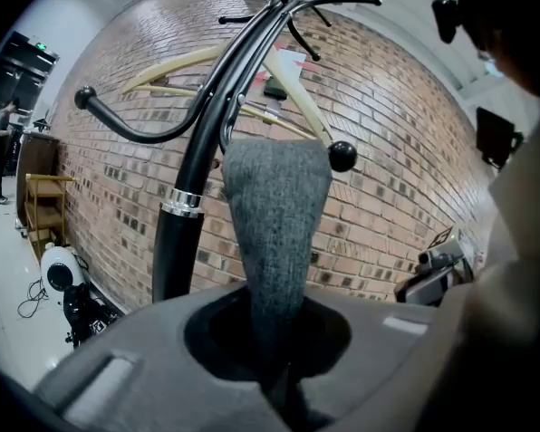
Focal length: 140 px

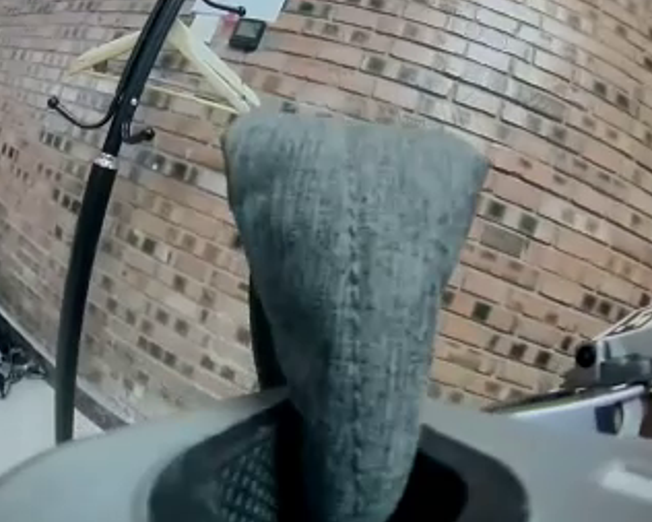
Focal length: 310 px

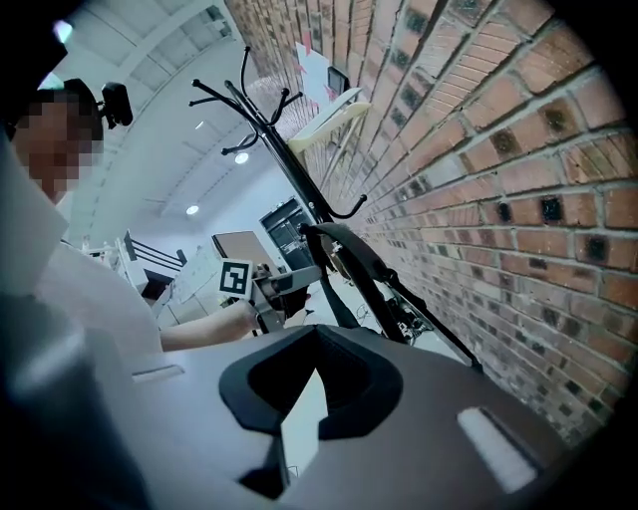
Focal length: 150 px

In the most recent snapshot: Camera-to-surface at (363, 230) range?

Approximately 1418 mm

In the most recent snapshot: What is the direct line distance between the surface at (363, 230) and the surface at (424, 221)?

Approximately 960 mm

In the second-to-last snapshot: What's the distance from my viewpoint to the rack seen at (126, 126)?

Approximately 493 mm

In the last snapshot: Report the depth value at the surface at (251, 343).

Approximately 75 mm

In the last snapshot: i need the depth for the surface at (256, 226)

Approximately 5751 mm

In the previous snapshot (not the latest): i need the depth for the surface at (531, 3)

Approximately 597 mm

